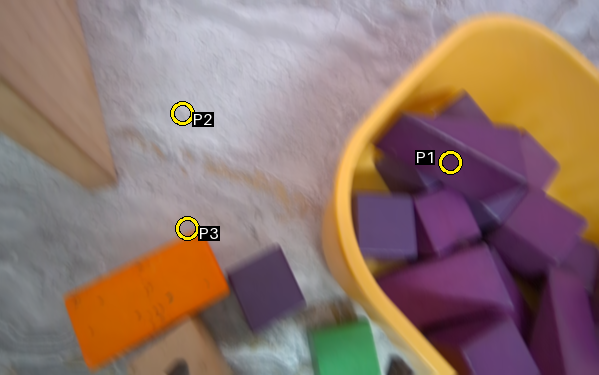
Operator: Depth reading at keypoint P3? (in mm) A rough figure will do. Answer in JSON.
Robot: {"result_mm": 161}
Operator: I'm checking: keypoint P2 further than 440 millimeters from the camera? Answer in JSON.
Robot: {"result": false}
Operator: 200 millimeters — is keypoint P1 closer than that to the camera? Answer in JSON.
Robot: {"result": true}
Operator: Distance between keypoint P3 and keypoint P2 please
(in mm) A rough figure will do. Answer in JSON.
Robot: {"result_mm": 65}
